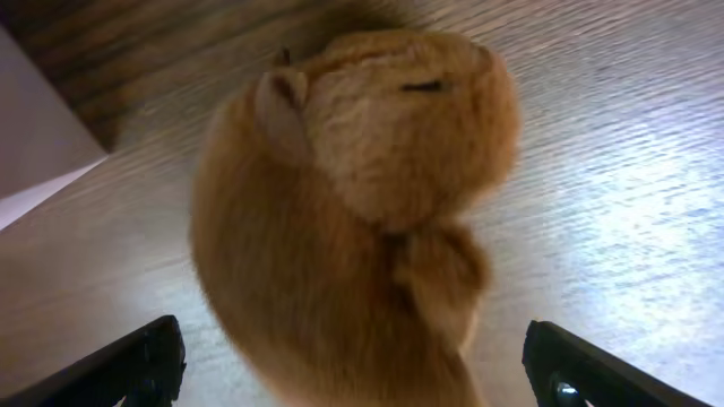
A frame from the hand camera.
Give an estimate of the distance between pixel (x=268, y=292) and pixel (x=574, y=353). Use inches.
approx 2.7 inches
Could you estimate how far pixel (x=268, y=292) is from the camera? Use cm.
It's about 8.9 centimetres away.
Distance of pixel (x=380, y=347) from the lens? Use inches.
Estimated at 3.4 inches.
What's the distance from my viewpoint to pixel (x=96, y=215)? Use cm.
Somewhere near 16.9 centimetres.
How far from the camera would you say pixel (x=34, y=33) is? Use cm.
Roughly 13.9 centimetres.
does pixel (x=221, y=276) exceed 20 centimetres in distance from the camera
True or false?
False.
